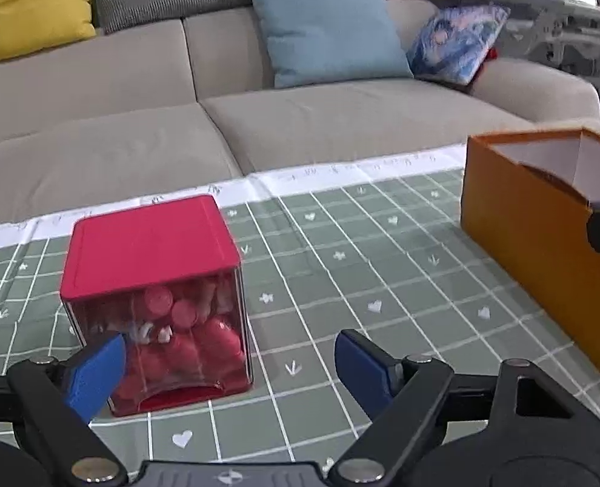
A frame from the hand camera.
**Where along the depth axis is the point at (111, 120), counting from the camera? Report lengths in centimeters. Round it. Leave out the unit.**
111

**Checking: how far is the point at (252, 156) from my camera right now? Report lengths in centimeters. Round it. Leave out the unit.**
82

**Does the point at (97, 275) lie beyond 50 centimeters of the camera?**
No

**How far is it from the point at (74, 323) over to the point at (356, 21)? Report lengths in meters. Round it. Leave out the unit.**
1.27

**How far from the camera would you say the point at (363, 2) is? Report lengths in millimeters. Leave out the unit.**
1270

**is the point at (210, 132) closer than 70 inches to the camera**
Yes

